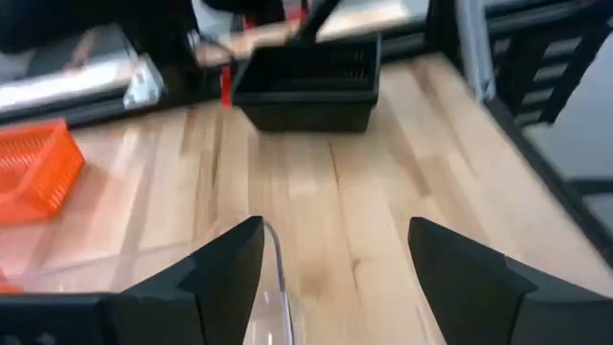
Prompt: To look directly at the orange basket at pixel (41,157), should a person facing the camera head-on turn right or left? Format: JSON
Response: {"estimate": "right"}

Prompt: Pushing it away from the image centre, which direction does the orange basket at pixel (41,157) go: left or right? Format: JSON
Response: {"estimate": "left"}

